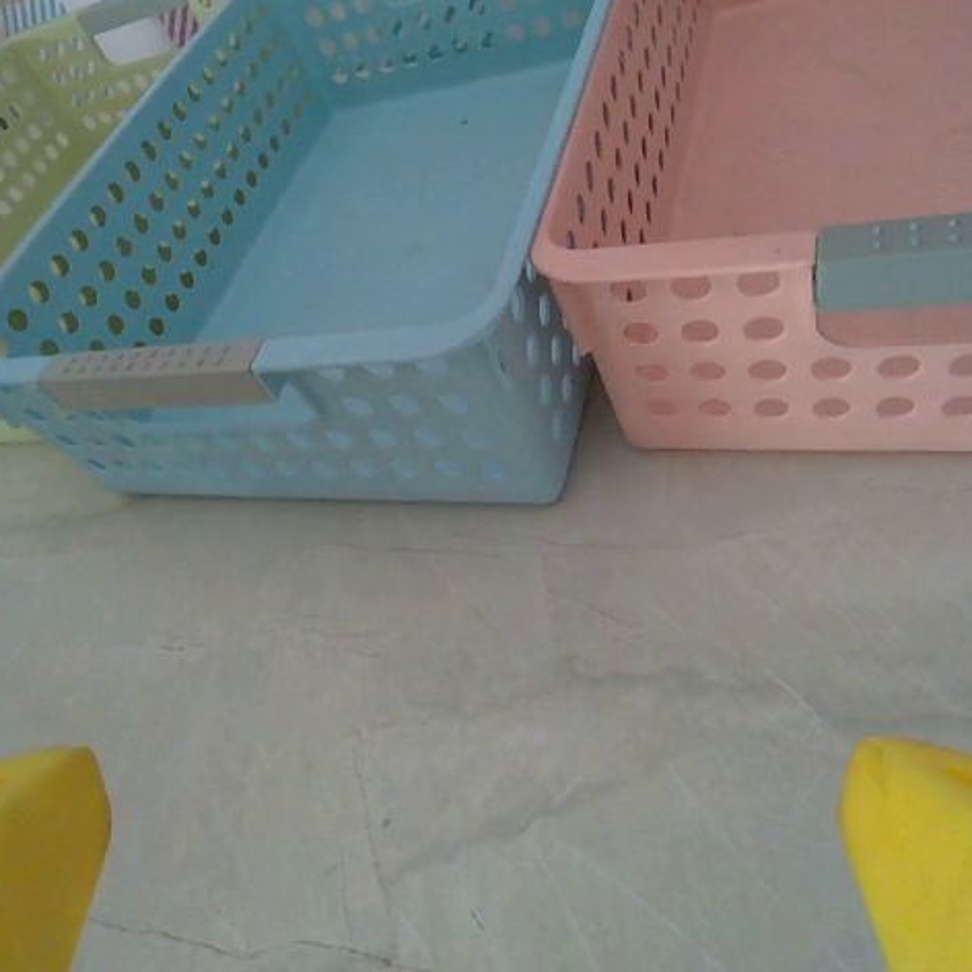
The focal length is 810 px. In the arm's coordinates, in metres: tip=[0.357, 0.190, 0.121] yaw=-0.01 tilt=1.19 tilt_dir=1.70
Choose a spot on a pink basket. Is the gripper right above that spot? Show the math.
Pink basket: pixel (758, 116)
Going straight down, the gripper lands at: (634, 961)
Gap right in the picture ≈ 0.094 m
Gap up in the picture ≈ 0.289 m
Picture right, in the arm's axes = (cos(yaw), sin(yaw)) = (cos(-0.01), sin(-0.01)) = (1.000, -0.010)
Picture up, in the arm's axes = (-sin(yaw), cos(yaw)) = (0.010, 1.000)
Move = gap right × picture right + gap up × picture up = 0.094 × (1.000, -0.010) + 0.289 × (0.010, 1.000) = (0.097, 0.288) m
Target = tip + move = (0.357, 0.190) + (0.097, 0.288) = (0.454, 0.478) m
Distance to move = √(0.097² + 0.288²) = 0.304 m
Lined up (within 0.02 m)? 0.304 ≥ 0.02, so no
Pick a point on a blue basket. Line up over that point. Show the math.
Blue basket: pixel (283, 297)
Going straight down, the gripper lands at: (634, 961)
Gap right in the picture ≈ -0.119 m
Gap up in the picture ≈ 0.268 m
Picture right, in the arm's axes = (cos(yaw), sin(yaw)) = (cos(-0.01), sin(-0.01)) = (1.000, -0.010)
Picture up, in the arm's axes = (-sin(yaw), cos(yaw)) = (0.010, 1.000)
Move = gap right × picture right + gap up × picture up = -0.119 × (1.000, -0.010) + 0.268 × (0.010, 1.000) = (-0.116, 0.269) m
Target = tip + move = (0.357, 0.190) + (-0.116, 0.269) = (0.241, 0.459) m
Distance to move = √((-0.116)² + 0.269²) = 0.293 m
Already lined up (within 0.02 m)? 0.293 ≥ 0.02, so no
